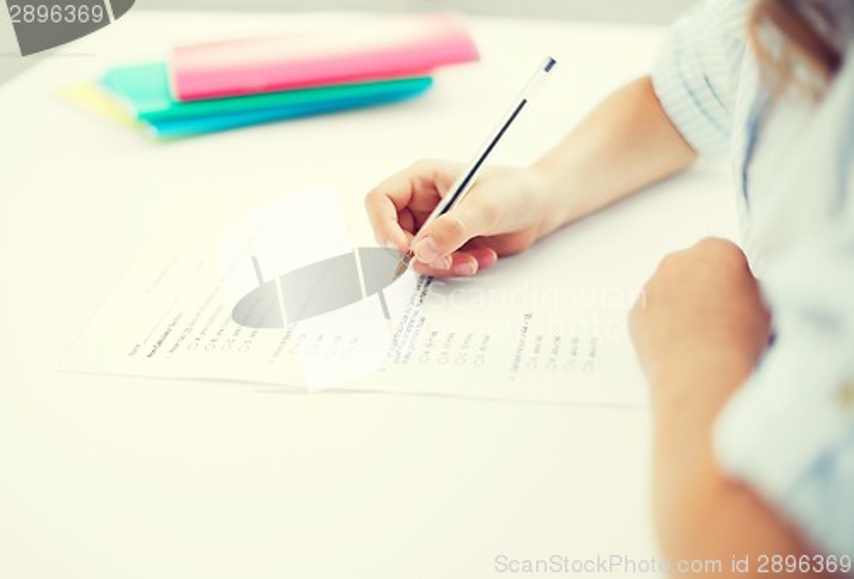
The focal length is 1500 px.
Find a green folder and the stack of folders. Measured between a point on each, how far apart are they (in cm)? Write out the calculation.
Green folder: at (241, 111), depth ≈ 133.4 cm
Stack of folders: at (289, 74), depth ≈ 134.1 cm
Offset in the image plane ≈ 5.4 cm
Depth offset = 134.1 − 133.4 = 0.7 cm
Distance = √(offset in the image plane² + depth offset²) = √(5.4² + 0.7²) = 5.4 cm
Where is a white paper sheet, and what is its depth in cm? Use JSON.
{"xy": [366, 337], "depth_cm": 101.9}
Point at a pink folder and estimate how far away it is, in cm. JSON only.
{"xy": [321, 57], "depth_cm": 136.4}
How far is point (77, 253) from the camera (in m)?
1.134
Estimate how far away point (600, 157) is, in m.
1.175
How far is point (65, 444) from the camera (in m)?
0.949
